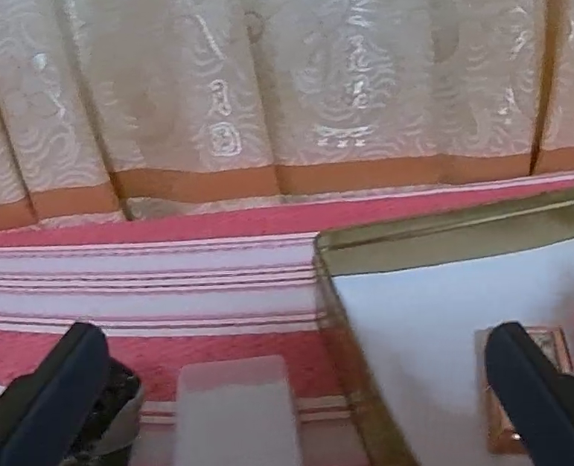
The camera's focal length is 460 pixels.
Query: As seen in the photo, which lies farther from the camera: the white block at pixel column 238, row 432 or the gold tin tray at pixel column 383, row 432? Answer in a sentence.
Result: The white block is farther.
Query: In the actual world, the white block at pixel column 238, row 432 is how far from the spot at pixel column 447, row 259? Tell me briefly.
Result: Close to 18.7 cm.
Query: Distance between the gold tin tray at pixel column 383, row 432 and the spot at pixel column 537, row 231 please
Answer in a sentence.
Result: My estimate is 22.2 cm.
